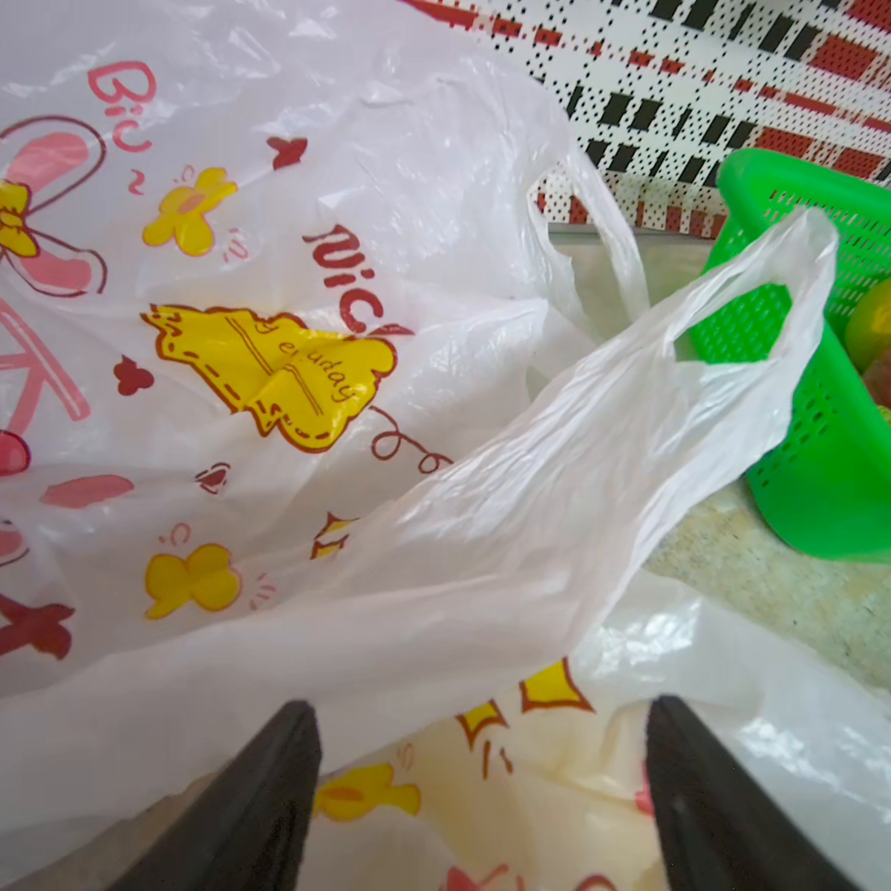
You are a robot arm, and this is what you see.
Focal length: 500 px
Straight-line range from the fingertips to the green basket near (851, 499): 224mm.
According to the wrist camera, the bag near (122, 224) sits relative to the claw's center line at 72mm up.
Measured left/right from the fingertips, the bag near (122, 224) sits 124mm to the left.
